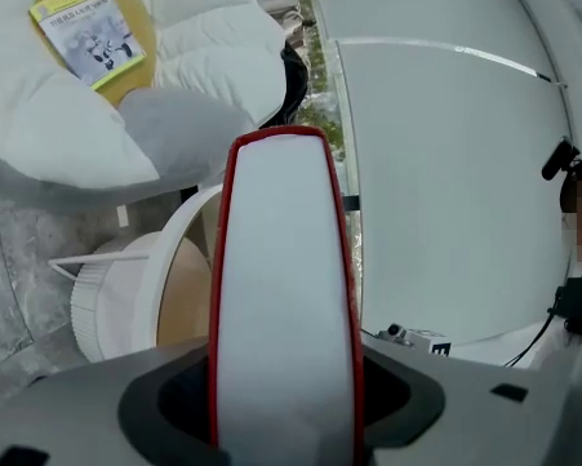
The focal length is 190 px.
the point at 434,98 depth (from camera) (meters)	0.74
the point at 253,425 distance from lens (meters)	0.06
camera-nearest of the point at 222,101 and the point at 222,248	point at 222,248
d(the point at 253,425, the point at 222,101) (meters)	0.53
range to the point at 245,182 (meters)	0.10
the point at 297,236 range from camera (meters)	0.09
